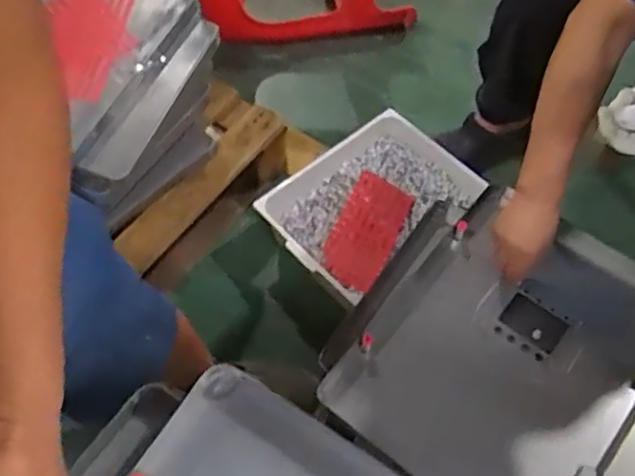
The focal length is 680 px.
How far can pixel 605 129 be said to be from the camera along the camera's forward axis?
0.731 meters

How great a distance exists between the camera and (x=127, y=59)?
111.6cm

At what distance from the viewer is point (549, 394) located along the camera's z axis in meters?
0.912

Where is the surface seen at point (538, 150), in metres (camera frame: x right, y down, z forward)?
(0.304, -0.121, 0.937)

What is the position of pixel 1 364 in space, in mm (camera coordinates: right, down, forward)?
(-145, 58, 307)

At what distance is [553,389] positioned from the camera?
0.919 metres

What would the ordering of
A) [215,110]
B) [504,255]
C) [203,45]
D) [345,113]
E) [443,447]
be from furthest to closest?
[345,113] > [215,110] > [203,45] > [504,255] > [443,447]

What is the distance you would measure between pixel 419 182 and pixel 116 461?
2.994ft

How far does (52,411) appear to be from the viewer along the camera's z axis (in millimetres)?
324

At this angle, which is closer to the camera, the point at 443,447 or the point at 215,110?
the point at 443,447

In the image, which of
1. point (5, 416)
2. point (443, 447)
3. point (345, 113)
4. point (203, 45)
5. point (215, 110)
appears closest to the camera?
point (5, 416)

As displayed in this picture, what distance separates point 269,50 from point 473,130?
0.557m

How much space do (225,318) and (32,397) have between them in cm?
98.4

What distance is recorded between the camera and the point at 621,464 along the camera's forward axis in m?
0.872

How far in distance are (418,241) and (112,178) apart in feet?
1.602

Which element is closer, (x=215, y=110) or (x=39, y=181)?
(x=39, y=181)

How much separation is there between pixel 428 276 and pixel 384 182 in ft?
1.066

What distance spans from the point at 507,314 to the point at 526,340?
44mm

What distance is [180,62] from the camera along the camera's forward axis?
1123mm

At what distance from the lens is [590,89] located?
853mm

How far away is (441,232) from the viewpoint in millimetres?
1072

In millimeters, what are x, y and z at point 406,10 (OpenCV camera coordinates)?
(199, -511, 1524)

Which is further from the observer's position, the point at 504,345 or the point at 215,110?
the point at 215,110
